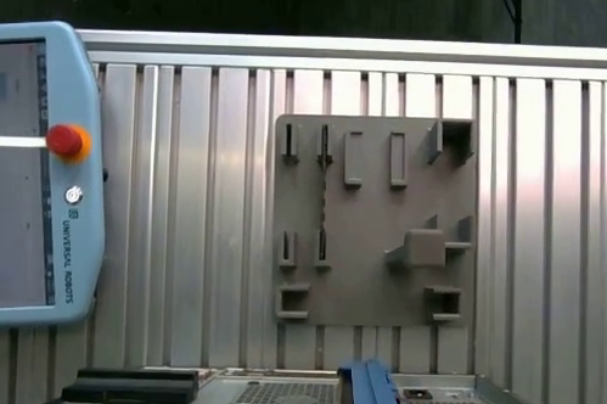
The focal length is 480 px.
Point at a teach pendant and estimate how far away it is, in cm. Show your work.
Location: (17, 173)
Edges: (31, 23), (31, 324)
Size in the image = 324 - 23 = 301 px
Physical size ~ 29.0 cm
Depth = focal length * physical size / size in the image = 480 * 29.0 / 301 = 46.2 cm
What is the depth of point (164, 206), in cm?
50.0
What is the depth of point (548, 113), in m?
0.52
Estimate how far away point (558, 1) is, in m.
1.36
